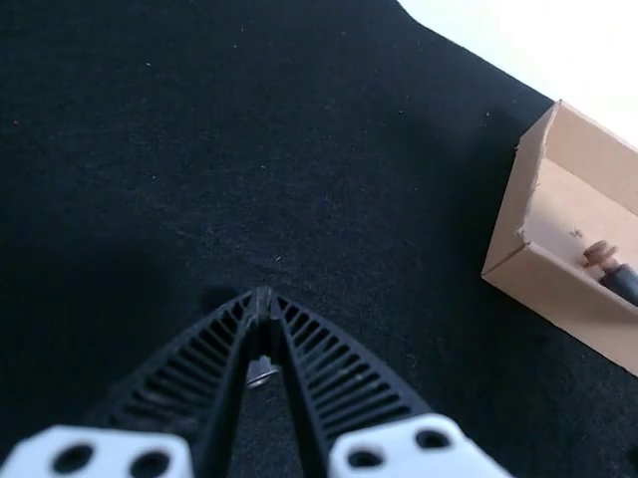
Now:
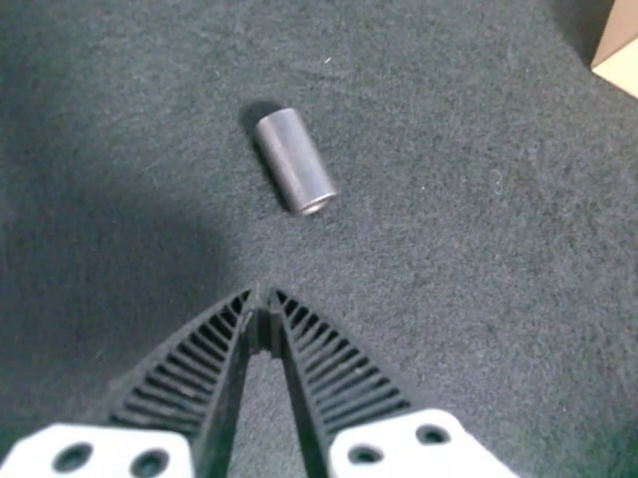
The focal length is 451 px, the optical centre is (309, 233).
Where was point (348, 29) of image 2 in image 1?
[295, 236]
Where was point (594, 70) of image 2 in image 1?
[483, 277]
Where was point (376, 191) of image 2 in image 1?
hidden
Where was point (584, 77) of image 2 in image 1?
[477, 283]
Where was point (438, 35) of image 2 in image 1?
[364, 244]
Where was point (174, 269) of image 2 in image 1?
hidden
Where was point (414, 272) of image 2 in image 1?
hidden
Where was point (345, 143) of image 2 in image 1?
hidden
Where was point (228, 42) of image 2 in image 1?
[200, 239]
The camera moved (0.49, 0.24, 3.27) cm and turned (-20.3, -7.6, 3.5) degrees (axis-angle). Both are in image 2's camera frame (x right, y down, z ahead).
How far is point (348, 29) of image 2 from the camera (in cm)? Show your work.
In image 1: (295, 236)
Lens distortion: small
Without the rotation = (295, 236) rotated by (20.3, 7.6, -3.5) degrees = (352, 68)
Parallax in y = 68 - 29 = 39 px
Pixels from centre = 68 - 233 = -165 px
Depth = (focal length * move down - pixels from centre * move ahead) / parallax = (451 * 0.24 - (-165) * 3.27) / 39 = (108.24 - (-539.55)) / 39 = 647.79 / 39 = 16.6 cm
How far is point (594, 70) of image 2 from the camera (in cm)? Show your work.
In image 1: (483, 277)
Lens distortion: small
Without the rotation = (483, 277) rotated by (20.3, 7.6, -3.5) degrees = (561, 98)
Parallax in x = 561 - 594 = -33 px
Pixels from centre = 561 - 309 = 252 px
Depth = (focal length * move right - pixels from centre * move ahead) / parallax = (451 * 0.49 - 252 * 3.27) / (-33) = (220.99 - 824.04) / (-33) = -603.05 / (-33) = 18.3 cm
